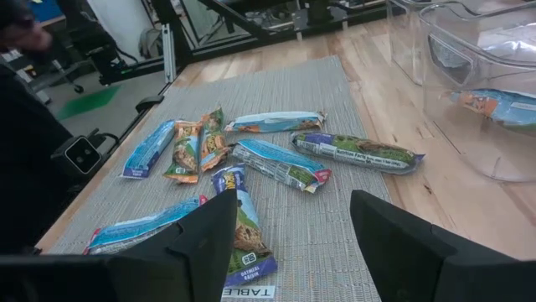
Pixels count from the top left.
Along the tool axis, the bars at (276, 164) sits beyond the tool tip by 16.7 cm.
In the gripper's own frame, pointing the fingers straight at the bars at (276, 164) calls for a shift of 0.2 cm to the left and 5.6 cm down.
